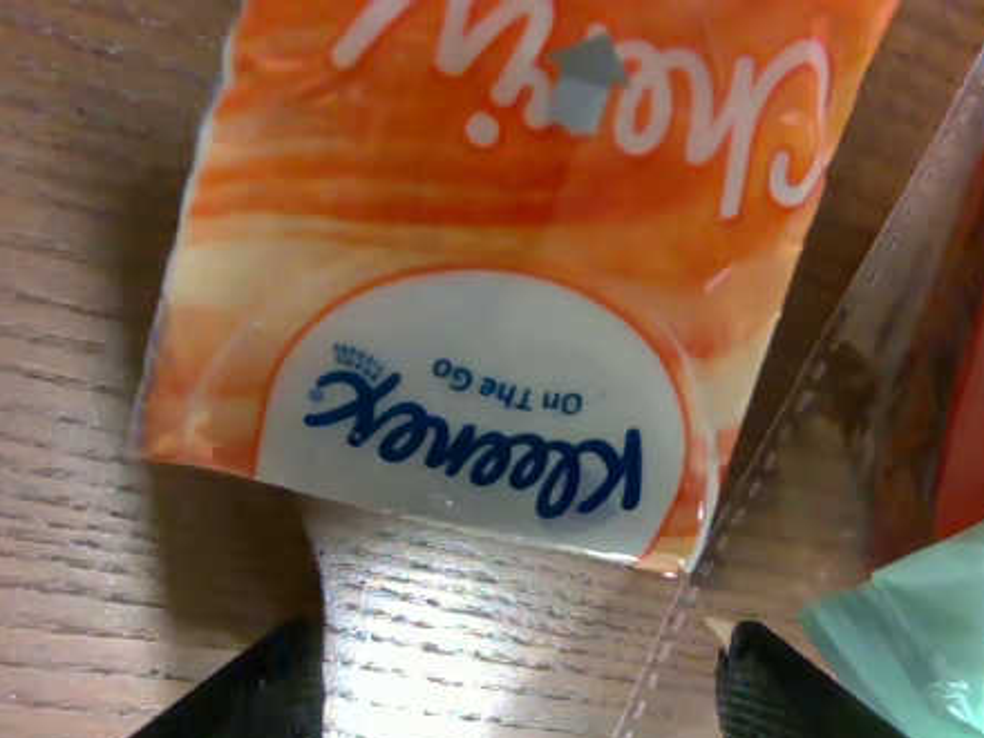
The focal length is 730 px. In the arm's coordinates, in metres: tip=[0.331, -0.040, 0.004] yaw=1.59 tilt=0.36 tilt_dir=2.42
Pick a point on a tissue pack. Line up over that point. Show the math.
Tissue pack: at (470, 247)
Spot straight below the gripper: (499, 624)
Error right in the image ≈ -0.011 m
Error up in the image ≈ 0.052 m
Image right, in the arm's axes = (cos(yaw), sin(yaw)) = (cos(1.59), sin(1.59)) = (-0.019, 1.000)
Image up, in the arm's axes = (-sin(yaw), cos(yaw)) = (-1.000, -0.019)
Move = error right * image right + error up * image up = -0.011 * (-0.019, 1.000) + 0.052 * (-1.000, -0.019) = (-0.052, -0.012) m
Target = tip + move = (0.331, -0.040) + (-0.052, -0.012) = (0.279, -0.052) m
Distance to move = sqrt((-0.052)^2 + (-0.012)^2) = 0.053 m
Lined up already (within 0.02 m)? 0.053 >= 0.02, so no
